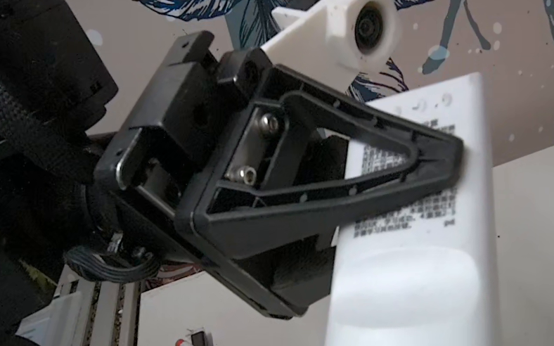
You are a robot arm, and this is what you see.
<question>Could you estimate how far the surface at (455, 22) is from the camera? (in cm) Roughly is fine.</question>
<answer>59</answer>
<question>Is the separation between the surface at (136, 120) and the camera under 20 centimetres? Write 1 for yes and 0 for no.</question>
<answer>1</answer>
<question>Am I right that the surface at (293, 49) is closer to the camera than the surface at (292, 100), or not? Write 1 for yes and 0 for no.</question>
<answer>0</answer>
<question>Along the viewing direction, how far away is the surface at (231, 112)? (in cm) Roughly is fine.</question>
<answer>18</answer>
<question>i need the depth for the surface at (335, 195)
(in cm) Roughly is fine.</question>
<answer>14</answer>
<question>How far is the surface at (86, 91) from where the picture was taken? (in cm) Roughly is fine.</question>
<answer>22</answer>
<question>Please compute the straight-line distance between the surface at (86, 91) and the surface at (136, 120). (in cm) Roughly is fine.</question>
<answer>6</answer>
